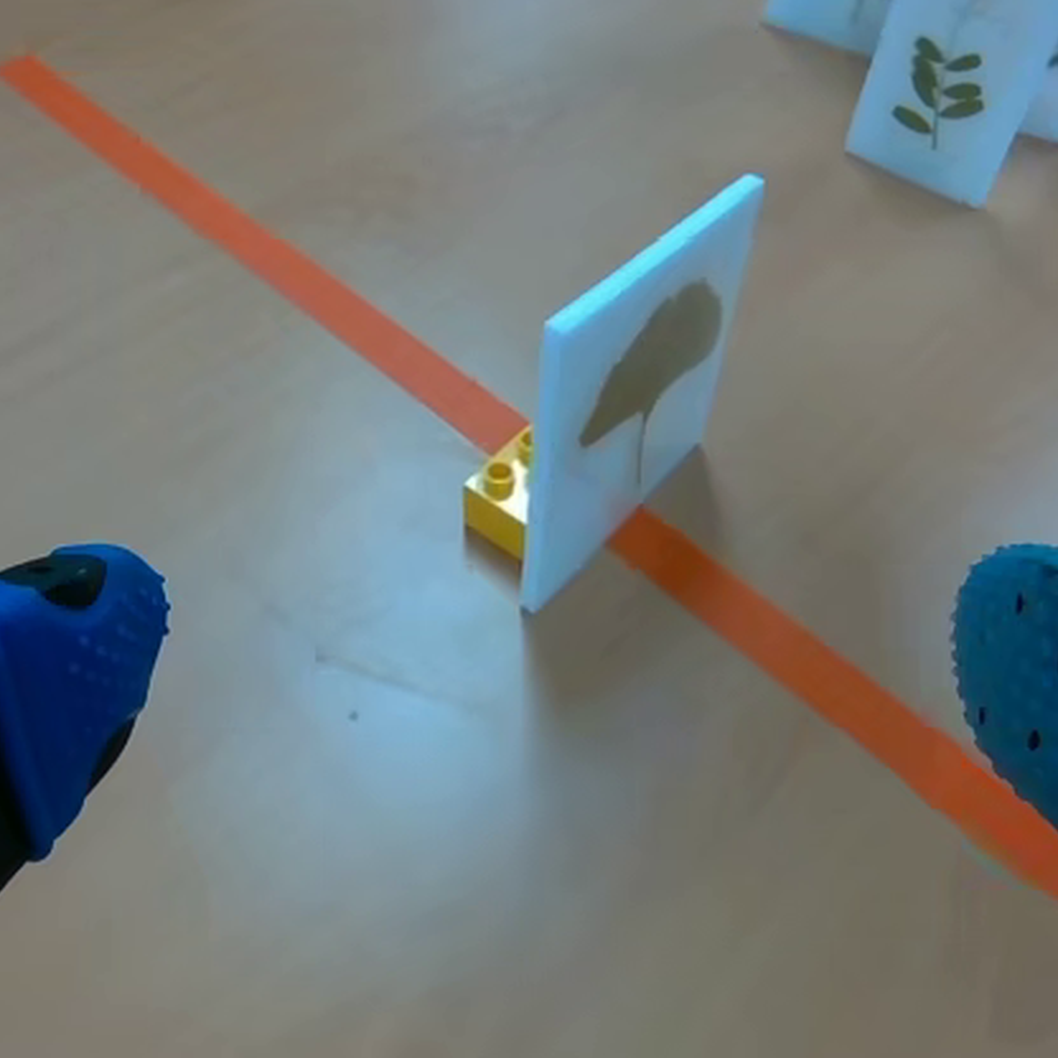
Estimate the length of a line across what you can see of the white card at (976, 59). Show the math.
Actual span ≈ 6.0 cm
Opposite edges: (888, 22), (1038, 85)
Span in pixels = sqrt((1038 - 888)^2 + (85 - 22)^2) = 163 px
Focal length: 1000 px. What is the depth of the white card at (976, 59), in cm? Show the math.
Depth = focal length * actual span / span in pixels = 1000 * 6.0 / 163 = 36.8 cm
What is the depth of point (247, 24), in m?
0.47
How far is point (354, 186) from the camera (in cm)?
40.3
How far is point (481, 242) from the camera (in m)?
0.39
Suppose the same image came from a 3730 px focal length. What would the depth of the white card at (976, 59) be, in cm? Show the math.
Depth = focal length * actual span / span in pixels = 3730 * 6.0 / 163 = 137.3 cm
